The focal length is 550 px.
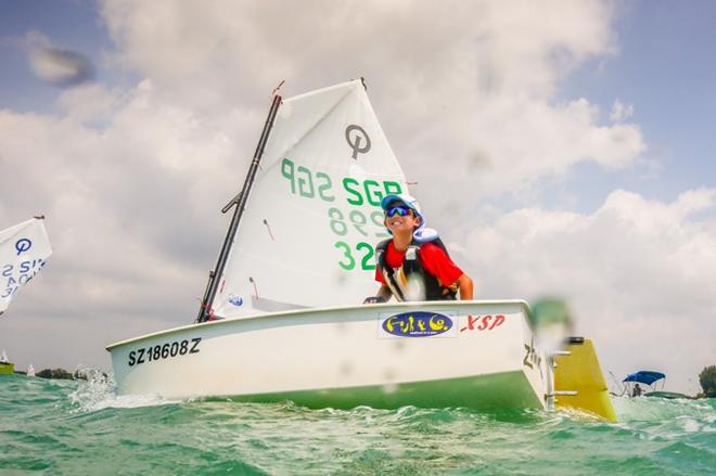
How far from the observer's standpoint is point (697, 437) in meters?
4.75

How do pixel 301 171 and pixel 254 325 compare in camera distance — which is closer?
pixel 254 325

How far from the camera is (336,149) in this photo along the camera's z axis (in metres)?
10.3

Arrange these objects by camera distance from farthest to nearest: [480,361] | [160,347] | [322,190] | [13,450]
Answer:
[322,190] → [160,347] → [480,361] → [13,450]

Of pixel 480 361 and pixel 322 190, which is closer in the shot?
pixel 480 361

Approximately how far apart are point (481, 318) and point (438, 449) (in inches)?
58.4

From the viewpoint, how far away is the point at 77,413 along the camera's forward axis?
6.19 meters

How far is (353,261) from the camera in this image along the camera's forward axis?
9539 millimetres

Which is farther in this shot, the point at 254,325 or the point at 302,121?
the point at 302,121

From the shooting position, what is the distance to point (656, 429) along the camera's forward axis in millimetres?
5199

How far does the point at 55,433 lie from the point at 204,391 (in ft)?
4.61

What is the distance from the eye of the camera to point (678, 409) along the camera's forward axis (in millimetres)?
15234

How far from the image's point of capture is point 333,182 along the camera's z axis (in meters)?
9.93

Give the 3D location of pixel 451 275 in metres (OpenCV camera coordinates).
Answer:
(1.00, 0.41, 5.89)

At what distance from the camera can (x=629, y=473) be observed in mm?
3352

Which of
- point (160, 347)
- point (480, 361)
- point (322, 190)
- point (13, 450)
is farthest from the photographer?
point (322, 190)

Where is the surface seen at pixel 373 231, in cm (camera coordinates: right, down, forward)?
(28, -11, 966)

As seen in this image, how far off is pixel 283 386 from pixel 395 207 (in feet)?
7.89

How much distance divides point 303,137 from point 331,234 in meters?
1.93

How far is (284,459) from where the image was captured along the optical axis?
11.9 feet

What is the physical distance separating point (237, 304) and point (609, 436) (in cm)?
583

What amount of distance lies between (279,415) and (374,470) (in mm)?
1861

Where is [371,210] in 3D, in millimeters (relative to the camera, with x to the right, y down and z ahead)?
(241, -482, 9789)
